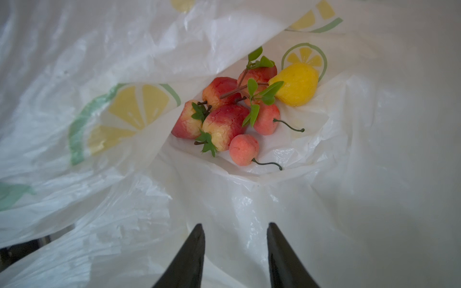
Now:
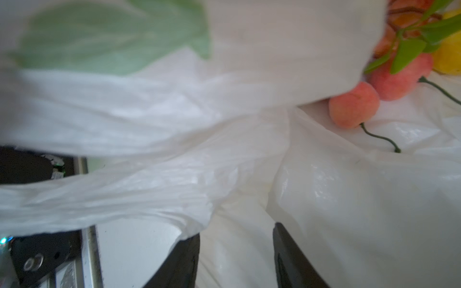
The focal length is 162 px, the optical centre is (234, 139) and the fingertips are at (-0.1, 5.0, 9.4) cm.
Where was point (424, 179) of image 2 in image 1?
[297, 183]
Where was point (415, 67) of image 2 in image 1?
[267, 116]
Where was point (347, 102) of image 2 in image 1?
[234, 152]
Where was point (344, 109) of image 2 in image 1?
[235, 157]
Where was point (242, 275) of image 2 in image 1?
out of view
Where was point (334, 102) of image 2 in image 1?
[230, 154]
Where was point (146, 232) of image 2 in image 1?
out of view
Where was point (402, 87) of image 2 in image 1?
[267, 128]
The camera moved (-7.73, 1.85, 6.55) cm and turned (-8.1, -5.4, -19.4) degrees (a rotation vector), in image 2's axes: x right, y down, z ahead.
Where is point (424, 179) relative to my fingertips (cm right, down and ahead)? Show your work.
In image 1: (297, 183)
Lens distortion: small
With the camera's turn undone = (297, 183) rotated by (8.1, 5.4, 19.4) degrees = (298, 181)
Parallax in x = 298 − 424 = -126 px
Pixels from centre = 298 − 234 = 64 px
Depth = (focal length × move right − pixels from centre × move ahead) ÷ parallax = (162 × (-7.73) − 64 × 6.55) ÷ (-126) = (-1252.26 − 419.2) ÷ (-126) = -1671.46 ÷ (-126) = 13.3 cm
Right of the camera ≈ 15.7 cm
Down from the camera ≈ 3.1 cm
Offset = (right, down, depth) − fingertips = (15.7, 3.1, 13.3) − (-0.1, 5.0, 9.4) = (15.8, -1.9, 3.9) cm
Would closing now pinch that exact spot? no
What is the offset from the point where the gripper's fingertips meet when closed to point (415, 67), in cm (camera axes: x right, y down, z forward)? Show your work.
In image 1: (267, 116)
Lens distortion: small
With the camera's turn undone = (267, 116) rotated by (8.1, 5.4, 19.4) degrees = (294, 107)
Parallax in x = 294 − 415 = -121 px
Pixels from centre = 294 − 234 = 60 px
Depth = (focal length × move right − pixels from centre × move ahead) ÷ parallax = (162 × (-7.73) − 60 × 6.55) ÷ (-121) = (-1252.26 − 393) ÷ (-121) = -1645.26 ÷ (-121) = 13.6 cm
Right of the camera ≈ 15.2 cm
Down from the camera ≈ -5.7 cm
Offset = (right, down, depth) − fingertips = (15.2, -5.7, 13.6) − (-0.1, 5.0, 9.4) = (15.3, -10.7, 4.2) cm
Would closing now pinch that exact spot? no
